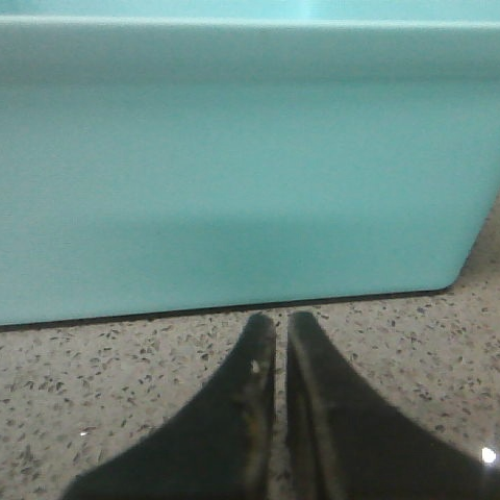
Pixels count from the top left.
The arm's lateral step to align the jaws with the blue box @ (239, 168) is 1.1 centimetres left.
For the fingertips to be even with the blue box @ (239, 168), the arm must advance 4.6 centimetres.
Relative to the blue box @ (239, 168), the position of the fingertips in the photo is lower.
